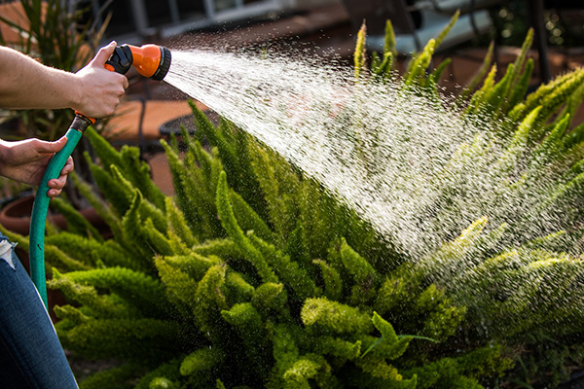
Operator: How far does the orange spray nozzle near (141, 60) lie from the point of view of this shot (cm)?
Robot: 121.7 cm
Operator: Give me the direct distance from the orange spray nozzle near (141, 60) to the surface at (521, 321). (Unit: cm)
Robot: 66.2 cm
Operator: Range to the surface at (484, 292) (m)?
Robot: 1.345 m
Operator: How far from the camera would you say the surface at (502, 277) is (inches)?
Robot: 52.3 in
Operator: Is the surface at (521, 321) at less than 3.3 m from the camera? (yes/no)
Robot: yes
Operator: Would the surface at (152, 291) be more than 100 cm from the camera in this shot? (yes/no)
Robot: yes
